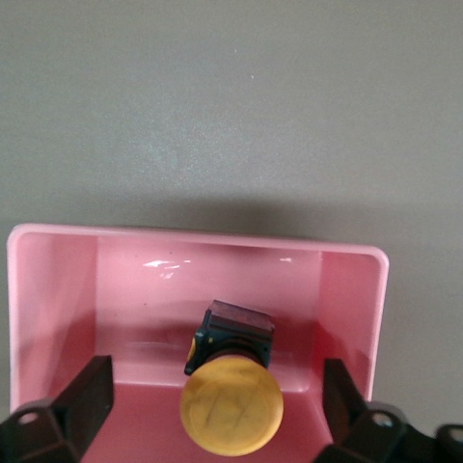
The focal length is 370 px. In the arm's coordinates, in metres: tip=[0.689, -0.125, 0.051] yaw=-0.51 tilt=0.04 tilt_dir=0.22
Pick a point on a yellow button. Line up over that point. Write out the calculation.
Yellow button: pixel (230, 405)
Going straight down, the gripper lands at: (221, 368)
Offset right in the image ≈ 0.004 m
Offset up in the image ≈ -0.001 m
Image right, in the arm's axes = (cos(yaw), sin(yaw)) = (cos(-0.51), sin(-0.51)) = (0.873, -0.488)
Image up, in the arm's axes = (-sin(yaw), cos(yaw)) = (0.488, 0.873)
Move = offset right · image right + offset up · image up = 0.004 · (0.873, -0.488) + (-0.001) · (0.488, 0.873) = (0.003, -0.003) m
New position = tip + move = (0.689, -0.125) + (0.003, -0.003) = (0.692, -0.128) m
Distance to move = √(0.003² + (-0.003)²) = 0.004 m
Lined up to begin with (within 0.02 m)? 0.004 < 0.02, so yes
